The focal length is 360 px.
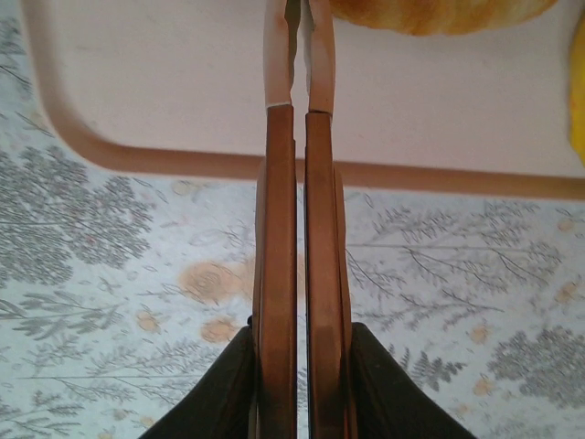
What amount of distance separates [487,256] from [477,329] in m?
0.061

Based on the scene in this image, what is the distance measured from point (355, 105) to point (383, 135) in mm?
22

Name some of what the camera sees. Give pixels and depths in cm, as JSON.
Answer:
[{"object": "golden roll", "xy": [439, 14], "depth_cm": 14.6}, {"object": "pink tray", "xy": [165, 82], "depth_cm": 16.3}]

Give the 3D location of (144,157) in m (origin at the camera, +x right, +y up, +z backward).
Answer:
(-0.074, 0.032, -0.177)

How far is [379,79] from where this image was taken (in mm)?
168

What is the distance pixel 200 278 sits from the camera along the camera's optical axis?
0.705 feet

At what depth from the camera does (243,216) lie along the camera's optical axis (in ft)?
0.651

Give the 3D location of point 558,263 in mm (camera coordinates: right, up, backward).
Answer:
(170, -26, -227)

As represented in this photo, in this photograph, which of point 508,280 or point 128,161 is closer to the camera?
point 128,161

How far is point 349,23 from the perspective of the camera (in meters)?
0.157

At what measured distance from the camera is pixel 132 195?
7.44 inches

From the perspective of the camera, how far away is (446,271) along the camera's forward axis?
22.4 centimetres

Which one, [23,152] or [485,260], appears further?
[485,260]

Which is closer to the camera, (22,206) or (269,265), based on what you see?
(269,265)

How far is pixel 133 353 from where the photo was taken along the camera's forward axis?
0.780 feet

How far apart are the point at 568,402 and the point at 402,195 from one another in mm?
251

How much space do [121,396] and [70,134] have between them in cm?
19.0

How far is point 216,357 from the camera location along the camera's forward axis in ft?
0.800
